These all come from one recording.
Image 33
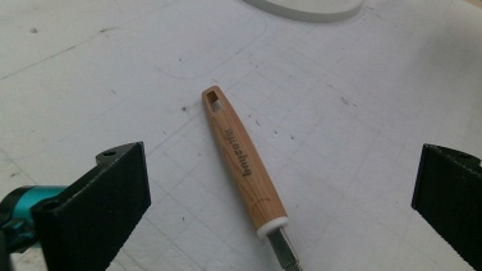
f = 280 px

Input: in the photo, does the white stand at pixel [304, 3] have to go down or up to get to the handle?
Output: down
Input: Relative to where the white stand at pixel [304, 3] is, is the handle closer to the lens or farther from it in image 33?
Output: closer
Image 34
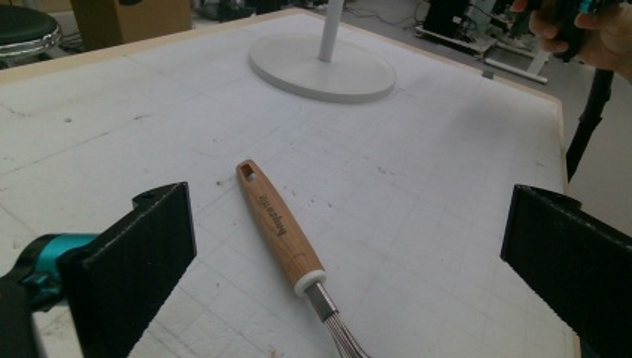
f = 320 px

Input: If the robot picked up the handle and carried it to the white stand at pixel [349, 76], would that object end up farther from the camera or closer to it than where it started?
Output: farther
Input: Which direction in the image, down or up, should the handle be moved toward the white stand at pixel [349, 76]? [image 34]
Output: up
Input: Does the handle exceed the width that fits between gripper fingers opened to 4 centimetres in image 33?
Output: no
